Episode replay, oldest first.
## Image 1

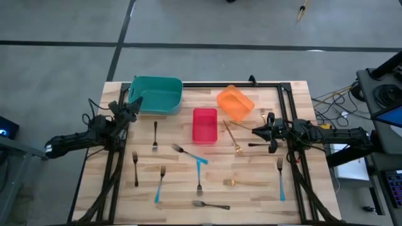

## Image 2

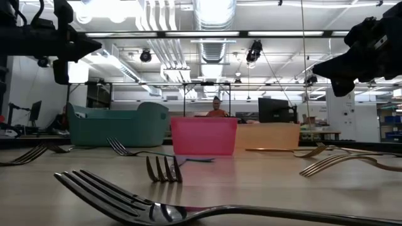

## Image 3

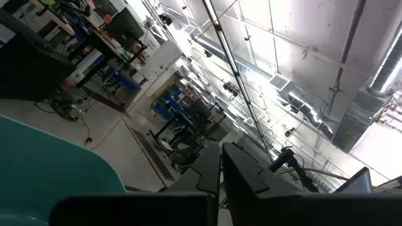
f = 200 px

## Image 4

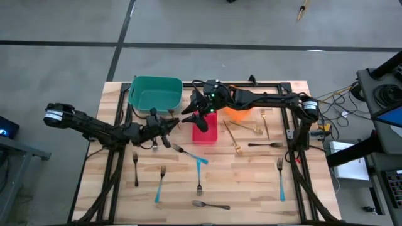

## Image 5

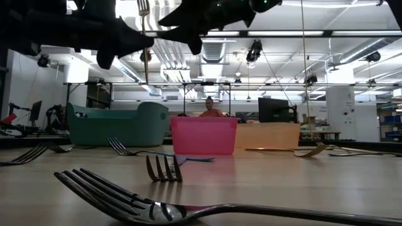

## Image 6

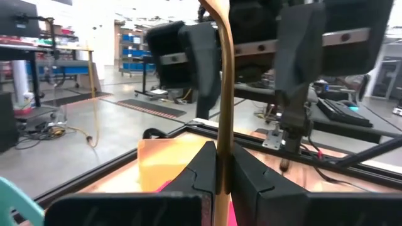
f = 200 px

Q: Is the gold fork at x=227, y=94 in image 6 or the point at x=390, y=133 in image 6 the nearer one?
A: the gold fork at x=227, y=94 in image 6
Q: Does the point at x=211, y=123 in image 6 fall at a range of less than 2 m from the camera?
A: yes
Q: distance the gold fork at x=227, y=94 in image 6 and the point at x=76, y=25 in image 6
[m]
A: 5.60 m
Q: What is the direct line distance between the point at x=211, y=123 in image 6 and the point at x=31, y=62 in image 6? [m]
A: 3.11 m
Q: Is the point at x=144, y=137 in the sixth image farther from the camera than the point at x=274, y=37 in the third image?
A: no
